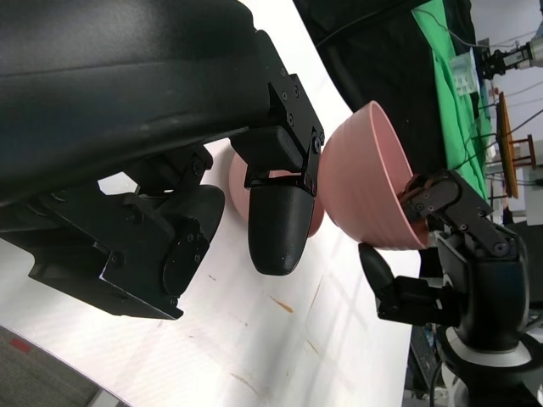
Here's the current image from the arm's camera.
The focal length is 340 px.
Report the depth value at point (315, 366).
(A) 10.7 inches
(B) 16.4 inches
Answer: (B) 16.4 inches
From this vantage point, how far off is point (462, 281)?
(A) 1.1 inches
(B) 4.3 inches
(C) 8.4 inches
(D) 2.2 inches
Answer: (C) 8.4 inches
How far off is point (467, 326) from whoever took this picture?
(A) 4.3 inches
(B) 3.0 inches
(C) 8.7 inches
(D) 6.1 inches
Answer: (C) 8.7 inches
